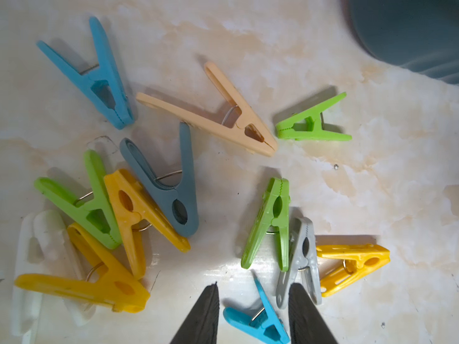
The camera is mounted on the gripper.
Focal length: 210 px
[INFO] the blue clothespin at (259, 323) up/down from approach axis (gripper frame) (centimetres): down by 5
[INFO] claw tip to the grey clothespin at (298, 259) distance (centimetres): 5
